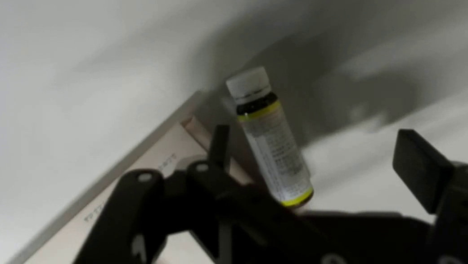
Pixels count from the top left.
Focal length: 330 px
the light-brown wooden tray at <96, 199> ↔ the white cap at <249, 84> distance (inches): 5
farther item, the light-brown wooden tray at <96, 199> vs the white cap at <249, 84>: light-brown wooden tray
